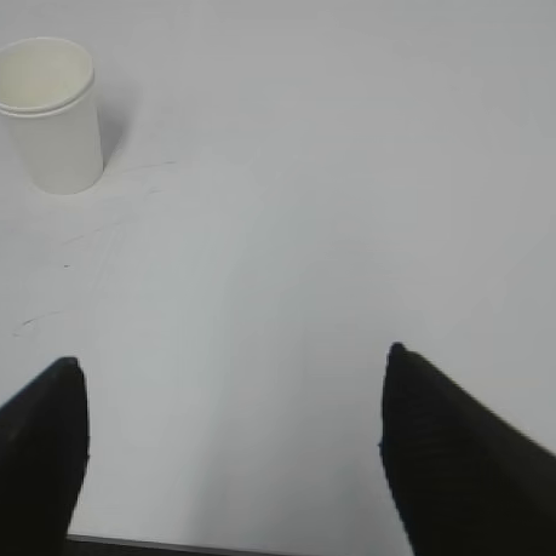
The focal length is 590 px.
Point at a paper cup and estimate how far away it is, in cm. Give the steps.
Location: (35, 81)
Endpoints: (12, 136), (92, 90)
Size in the image = √((92 − 12)² + (136 − 90)²) = 92 px
True size ≈ 6.1 cm
Distance from the camera = focal length × true size / size in the image = 590 × 6.1 / 92 = 39.1 cm
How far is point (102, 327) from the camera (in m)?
0.379
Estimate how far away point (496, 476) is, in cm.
7.9
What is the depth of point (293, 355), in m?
0.370
